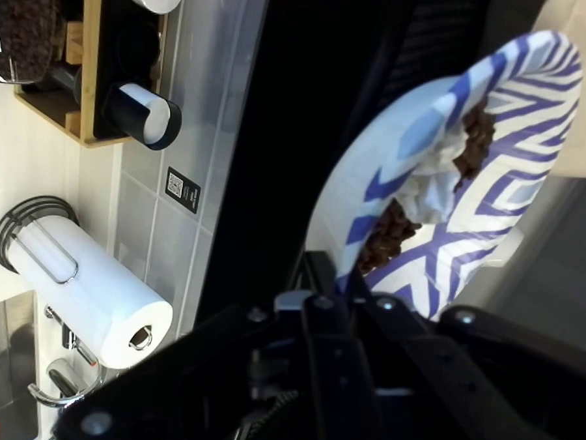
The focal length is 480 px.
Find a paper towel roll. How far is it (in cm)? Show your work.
Position in the image: (112, 310)
Edge pixels: (62, 319), (114, 259)
Apparent size = √((114 − 62)² + (319 − 259)²) = 79 px
Actual size ≈ 12.7 cm
Depth = focal length × actual size ÷ apparent size = 480 × 12.7 ÷ 79 = 77.2 cm
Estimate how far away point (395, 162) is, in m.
0.139
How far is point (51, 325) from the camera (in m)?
1.085
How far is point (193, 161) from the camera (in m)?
0.734
